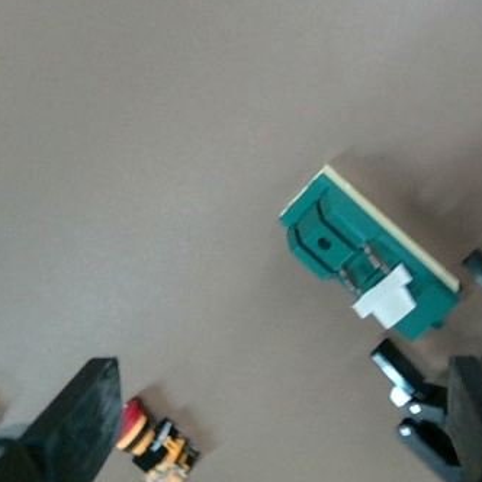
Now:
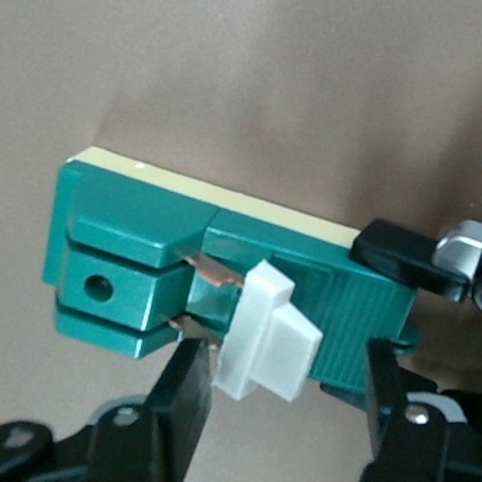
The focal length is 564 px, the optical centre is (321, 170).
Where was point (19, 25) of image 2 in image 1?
[322, 93]
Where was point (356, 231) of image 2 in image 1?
[437, 262]
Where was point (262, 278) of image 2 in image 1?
[400, 272]
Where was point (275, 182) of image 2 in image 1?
[408, 222]
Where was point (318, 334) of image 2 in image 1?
[412, 306]
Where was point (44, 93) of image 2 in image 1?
[316, 129]
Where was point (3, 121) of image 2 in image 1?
[287, 131]
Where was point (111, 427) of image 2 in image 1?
on the gripper
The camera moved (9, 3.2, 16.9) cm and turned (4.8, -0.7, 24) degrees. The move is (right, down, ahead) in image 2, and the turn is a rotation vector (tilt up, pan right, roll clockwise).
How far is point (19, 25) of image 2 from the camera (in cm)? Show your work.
In image 1: (322, 93)
Lens distortion: small
With the camera's turn undone = (322, 93) rotated by (-4.8, 0.7, -24) degrees = (307, 144)
Shift in x = 307 − 19 = 288 px
Pixels from centre = 307 − 321 = -14 px
Depth = (focal length × move right − pixels from centre × move ahead) / shift = (564 × 9 − (-14) × 16.9) / 288 = (5076 − (-236.6)) / 288 = 5312.6 / 288 = 18.4 cm
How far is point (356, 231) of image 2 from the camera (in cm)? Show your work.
In image 1: (437, 262)
Lens distortion: small
With the camera's turn undone = (437, 262) rotated by (-4.8, 0.7, -24) degrees = (483, 252)
Shift in x = 483 − 356 = 127 px
Pixels from centre = 483 − 321 = 162 px
Depth = (focal length × move right − pixels from centre × move ahead) / shift = (564 × 9 − 162 × 16.9) / 127 = (5076 − 2737.8) / 127 = 2338.2 / 127 = 18.4 cm
